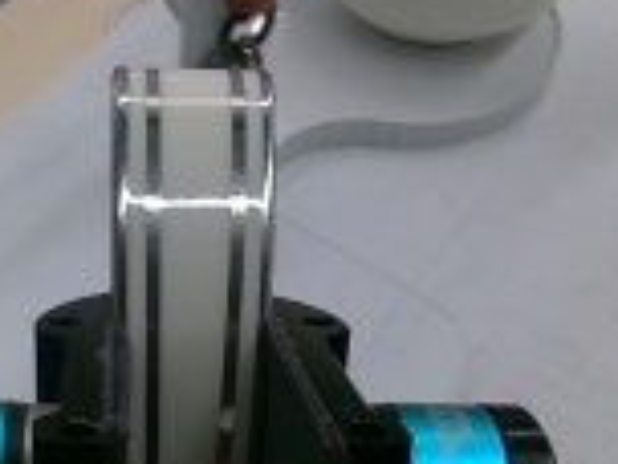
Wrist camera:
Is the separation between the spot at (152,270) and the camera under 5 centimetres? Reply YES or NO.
NO
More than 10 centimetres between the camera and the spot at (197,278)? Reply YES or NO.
NO
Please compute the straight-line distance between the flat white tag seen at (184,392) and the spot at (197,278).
1.1 centimetres
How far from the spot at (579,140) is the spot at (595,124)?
1.5 centimetres
